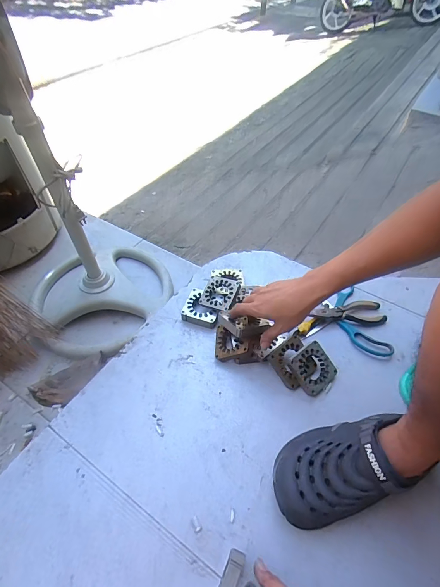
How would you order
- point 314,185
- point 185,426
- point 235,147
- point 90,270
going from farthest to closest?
1. point 235,147
2. point 314,185
3. point 90,270
4. point 185,426

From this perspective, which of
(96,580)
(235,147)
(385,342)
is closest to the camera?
(96,580)

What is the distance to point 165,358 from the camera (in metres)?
0.61

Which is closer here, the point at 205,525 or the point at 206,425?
the point at 205,525

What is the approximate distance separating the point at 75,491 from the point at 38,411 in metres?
0.33

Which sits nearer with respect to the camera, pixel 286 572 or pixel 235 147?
pixel 286 572

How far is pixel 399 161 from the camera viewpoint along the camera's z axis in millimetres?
1351

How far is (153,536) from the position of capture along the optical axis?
17.11 inches

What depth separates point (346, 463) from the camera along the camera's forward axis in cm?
42.7

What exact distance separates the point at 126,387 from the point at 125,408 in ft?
0.12

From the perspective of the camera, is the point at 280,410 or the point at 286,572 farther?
the point at 280,410

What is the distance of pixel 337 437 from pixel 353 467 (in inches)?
1.76

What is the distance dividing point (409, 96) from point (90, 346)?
2543 millimetres

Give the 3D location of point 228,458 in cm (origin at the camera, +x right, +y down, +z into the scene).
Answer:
(1.3, 26.5, 50.0)

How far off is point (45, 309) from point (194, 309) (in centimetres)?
48.5

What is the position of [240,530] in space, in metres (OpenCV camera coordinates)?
(0.029, 0.336, 0.440)

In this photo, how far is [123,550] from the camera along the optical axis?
42.4 centimetres

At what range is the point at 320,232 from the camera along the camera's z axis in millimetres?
1054

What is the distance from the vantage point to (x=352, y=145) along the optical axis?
5.090 ft

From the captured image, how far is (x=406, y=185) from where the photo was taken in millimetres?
1194

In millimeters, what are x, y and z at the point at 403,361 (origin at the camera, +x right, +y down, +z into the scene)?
(361, 133, 610)

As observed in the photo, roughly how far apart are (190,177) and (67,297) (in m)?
1.44

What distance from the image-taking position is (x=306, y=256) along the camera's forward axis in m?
1.00
